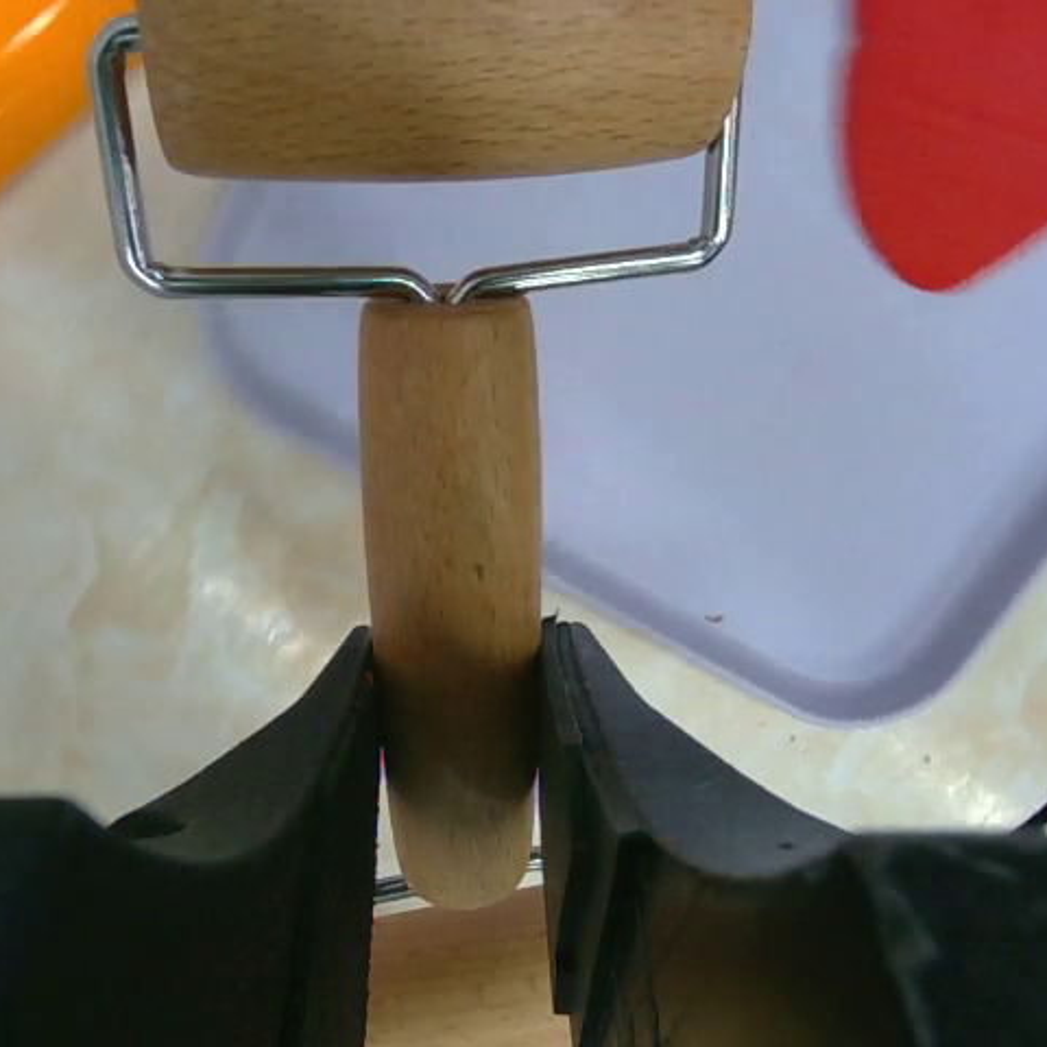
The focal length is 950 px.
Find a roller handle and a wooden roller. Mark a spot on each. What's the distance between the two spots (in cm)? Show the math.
Roller handle: pixel (443, 354), depth ~ 10.9 cm
Wooden roller: pixel (308, 88), depth ~ 9.1 cm
Gap in the image plane ~ 2.6 cm
Depth gap = 10.9 - 9.1 = 1.8 cm
Straight-line distance = sqrt(gap in the image plane**2 + depth gap**2) = sqrt(2.6**2 + 1.8**2) = 3.2 cm
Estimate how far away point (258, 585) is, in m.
0.244
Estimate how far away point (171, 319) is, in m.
0.223
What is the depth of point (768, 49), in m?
0.212
